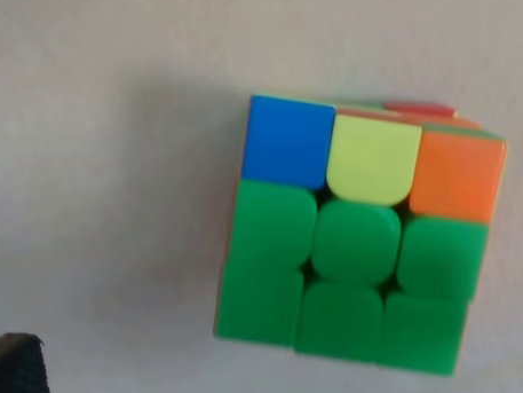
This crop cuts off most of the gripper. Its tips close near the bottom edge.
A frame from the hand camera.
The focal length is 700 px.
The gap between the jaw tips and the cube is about 0.029m.
